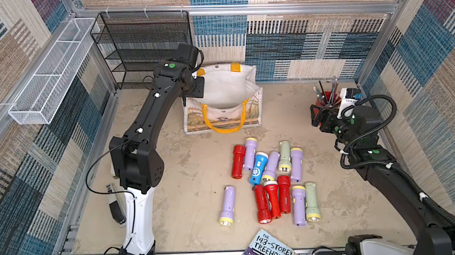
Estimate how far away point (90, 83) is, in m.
1.079
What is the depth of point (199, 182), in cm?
92.6
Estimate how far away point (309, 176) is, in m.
0.933
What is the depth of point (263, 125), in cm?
108.4
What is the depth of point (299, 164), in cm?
93.5
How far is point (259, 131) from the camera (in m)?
1.061
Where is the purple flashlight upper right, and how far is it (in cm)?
(296, 153), 95.3 cm
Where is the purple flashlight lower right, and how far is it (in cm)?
(299, 196), 86.2 cm
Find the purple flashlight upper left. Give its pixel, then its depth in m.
(250, 143), 0.989 m
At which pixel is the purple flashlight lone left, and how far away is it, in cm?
(229, 189), 87.8 cm
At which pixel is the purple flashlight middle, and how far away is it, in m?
(269, 174), 0.902 m
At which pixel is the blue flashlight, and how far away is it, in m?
(260, 164), 0.926 m
